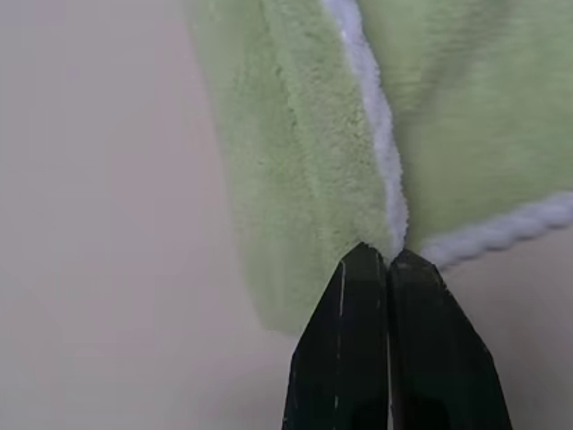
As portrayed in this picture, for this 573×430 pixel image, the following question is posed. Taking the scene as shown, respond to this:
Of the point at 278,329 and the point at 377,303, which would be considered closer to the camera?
the point at 377,303

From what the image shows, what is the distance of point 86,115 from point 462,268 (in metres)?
0.114

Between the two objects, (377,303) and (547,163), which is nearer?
(377,303)

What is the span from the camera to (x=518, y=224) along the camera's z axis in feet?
0.482

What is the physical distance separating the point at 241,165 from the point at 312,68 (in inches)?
1.20

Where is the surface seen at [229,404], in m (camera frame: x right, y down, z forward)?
(-0.016, 0.053, 0.151)

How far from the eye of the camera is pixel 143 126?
154 millimetres

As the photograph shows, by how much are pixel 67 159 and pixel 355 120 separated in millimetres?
80

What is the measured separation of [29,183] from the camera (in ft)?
0.503

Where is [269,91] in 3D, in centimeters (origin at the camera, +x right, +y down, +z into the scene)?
(-0.4, -3.1, 13.8)

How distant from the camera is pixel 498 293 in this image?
0.499 feet

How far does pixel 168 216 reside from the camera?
0.153 meters

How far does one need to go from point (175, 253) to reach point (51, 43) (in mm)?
68

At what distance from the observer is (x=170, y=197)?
153 mm

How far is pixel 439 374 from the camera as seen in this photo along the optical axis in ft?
0.266

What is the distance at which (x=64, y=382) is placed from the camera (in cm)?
15.2

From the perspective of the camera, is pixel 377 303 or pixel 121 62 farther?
pixel 121 62

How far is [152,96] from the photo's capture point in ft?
0.504

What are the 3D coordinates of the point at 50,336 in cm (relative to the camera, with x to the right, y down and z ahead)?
(-6.4, 3.3, 15.2)

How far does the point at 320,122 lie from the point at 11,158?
0.086m

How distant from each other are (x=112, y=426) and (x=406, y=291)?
9.7 centimetres
